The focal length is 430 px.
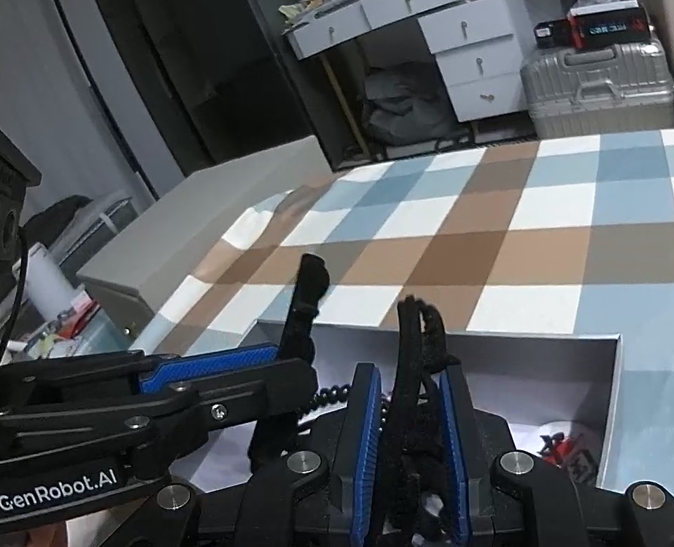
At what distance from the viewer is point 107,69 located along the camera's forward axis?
2529mm

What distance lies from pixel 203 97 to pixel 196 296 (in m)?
2.170

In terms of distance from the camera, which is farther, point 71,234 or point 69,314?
point 71,234

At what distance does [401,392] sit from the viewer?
0.123m

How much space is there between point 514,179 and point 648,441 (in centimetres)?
27.7

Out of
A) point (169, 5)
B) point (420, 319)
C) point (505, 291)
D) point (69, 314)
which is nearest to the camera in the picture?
point (420, 319)

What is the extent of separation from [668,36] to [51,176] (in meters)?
3.659

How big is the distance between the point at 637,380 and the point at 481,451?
0.136 metres

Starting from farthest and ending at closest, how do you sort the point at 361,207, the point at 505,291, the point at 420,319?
the point at 361,207 → the point at 505,291 → the point at 420,319

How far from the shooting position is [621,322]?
0.189 metres

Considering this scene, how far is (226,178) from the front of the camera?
2.272 feet

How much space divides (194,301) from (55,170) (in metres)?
3.095

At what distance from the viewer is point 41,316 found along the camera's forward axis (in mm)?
1106

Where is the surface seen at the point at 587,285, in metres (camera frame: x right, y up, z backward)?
(0.145, -0.008, -0.222)

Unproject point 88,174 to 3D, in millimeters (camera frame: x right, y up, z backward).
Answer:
(-1934, 727, -2860)

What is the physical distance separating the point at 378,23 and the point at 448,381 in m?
1.693

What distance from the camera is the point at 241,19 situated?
1737 millimetres

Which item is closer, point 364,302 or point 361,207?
point 364,302

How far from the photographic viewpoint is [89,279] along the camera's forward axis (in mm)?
671

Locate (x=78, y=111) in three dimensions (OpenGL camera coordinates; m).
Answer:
(-2.021, 1.185, -2.701)

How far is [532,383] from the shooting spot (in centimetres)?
15.2

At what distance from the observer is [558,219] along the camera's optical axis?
0.285m

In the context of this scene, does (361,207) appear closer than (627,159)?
No
